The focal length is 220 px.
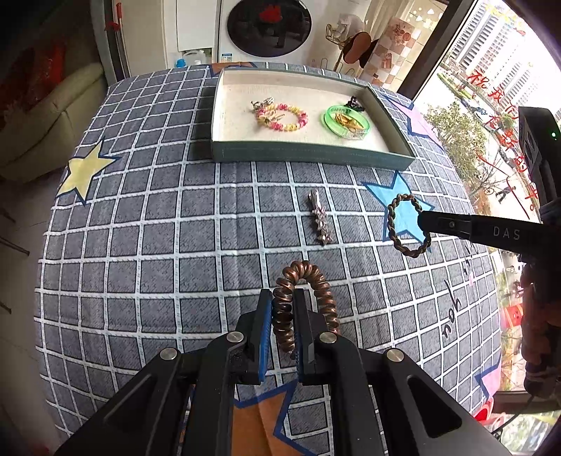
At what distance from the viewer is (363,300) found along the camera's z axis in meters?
0.21

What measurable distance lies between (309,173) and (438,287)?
23.3 cm

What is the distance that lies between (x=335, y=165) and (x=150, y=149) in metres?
0.25

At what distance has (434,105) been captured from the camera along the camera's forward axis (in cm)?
143.8

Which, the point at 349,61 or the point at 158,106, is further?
the point at 349,61

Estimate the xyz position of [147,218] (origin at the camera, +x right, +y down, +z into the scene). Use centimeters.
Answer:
(-14.7, -2.3, 20.1)

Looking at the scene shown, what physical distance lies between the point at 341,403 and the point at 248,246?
178 mm

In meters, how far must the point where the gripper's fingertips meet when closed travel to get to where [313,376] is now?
0.07

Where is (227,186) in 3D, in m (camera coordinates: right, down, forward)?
(-0.062, -0.060, 0.231)

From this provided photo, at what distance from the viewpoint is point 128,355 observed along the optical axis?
0.481ft

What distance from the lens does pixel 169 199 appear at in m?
0.21

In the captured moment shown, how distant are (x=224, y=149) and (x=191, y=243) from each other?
0.11 meters

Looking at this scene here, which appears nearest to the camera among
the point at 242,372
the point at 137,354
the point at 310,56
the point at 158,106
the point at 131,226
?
the point at 242,372

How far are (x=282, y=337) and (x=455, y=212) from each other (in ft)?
1.23

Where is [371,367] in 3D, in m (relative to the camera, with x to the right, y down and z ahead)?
(0.030, 0.044, 0.060)

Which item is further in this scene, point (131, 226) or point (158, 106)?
point (158, 106)

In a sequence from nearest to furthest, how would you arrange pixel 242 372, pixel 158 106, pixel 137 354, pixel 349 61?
pixel 242 372 < pixel 137 354 < pixel 158 106 < pixel 349 61

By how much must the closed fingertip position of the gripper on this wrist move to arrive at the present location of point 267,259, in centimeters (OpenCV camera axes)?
(-1.5, -1.6, 7.9)

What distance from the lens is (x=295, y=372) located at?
0.569 feet

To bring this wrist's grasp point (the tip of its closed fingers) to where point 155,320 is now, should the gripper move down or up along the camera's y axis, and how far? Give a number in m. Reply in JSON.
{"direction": "down", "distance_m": 0.040}

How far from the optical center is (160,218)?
0.20m

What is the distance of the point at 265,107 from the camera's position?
27.9 centimetres

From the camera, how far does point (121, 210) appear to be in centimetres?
19.8

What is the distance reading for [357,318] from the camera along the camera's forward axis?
7.91 inches

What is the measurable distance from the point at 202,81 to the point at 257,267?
1.196 feet

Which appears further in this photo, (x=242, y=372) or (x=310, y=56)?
(x=310, y=56)

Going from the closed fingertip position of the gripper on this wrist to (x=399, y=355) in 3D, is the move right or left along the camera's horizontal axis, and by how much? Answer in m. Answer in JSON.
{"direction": "right", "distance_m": 0.040}
